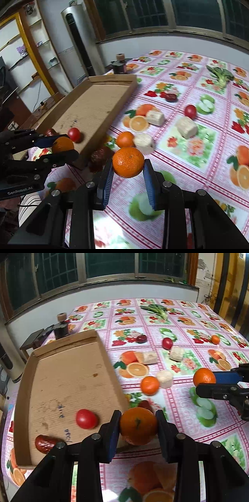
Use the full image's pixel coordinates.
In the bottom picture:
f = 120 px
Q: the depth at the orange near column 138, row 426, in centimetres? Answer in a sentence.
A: The orange near column 138, row 426 appears at a camera distance of 9.4cm.
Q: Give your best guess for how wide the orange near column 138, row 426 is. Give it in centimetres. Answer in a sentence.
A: The width across the orange near column 138, row 426 works out to 3.2cm.
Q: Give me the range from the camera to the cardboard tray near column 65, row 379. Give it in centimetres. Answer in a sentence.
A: Seen from the camera, the cardboard tray near column 65, row 379 lies at a depth of 22.6cm.
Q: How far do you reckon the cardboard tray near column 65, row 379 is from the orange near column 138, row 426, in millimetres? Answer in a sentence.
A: The segment joining the cardboard tray near column 65, row 379 and the orange near column 138, row 426 has a length of 207mm.
